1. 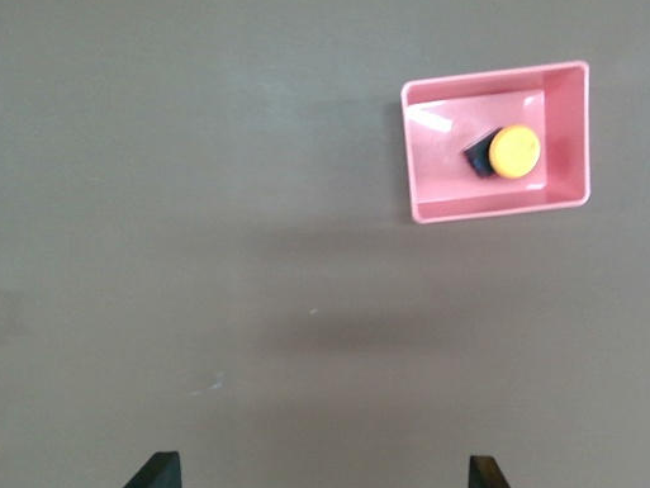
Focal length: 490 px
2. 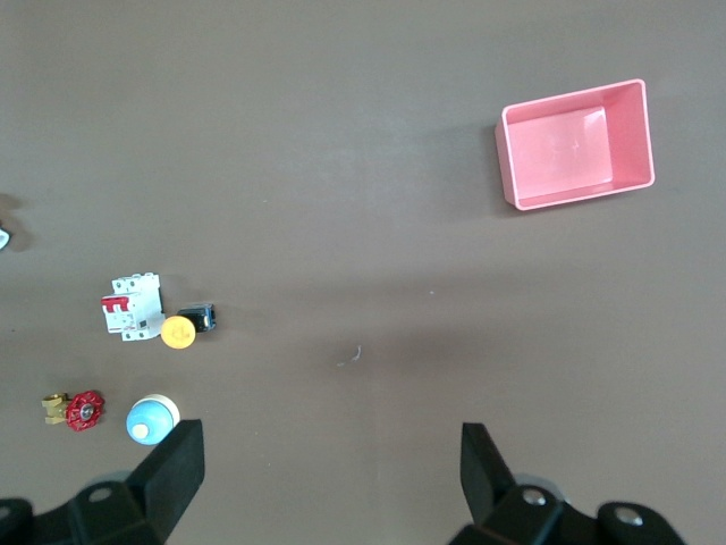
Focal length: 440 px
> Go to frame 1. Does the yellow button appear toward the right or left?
right
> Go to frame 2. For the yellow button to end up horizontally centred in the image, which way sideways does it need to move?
right
